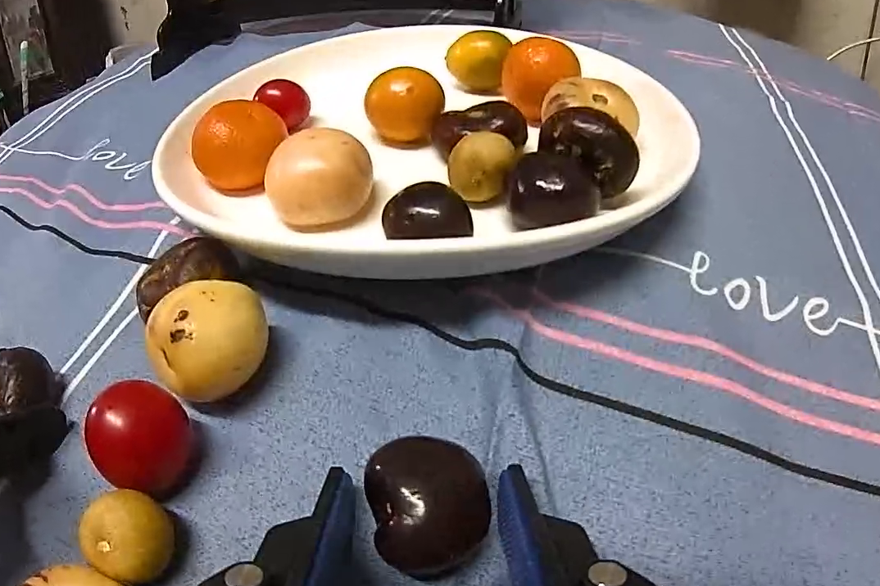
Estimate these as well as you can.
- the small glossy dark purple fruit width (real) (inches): 1.0
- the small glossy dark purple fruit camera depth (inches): 4.1
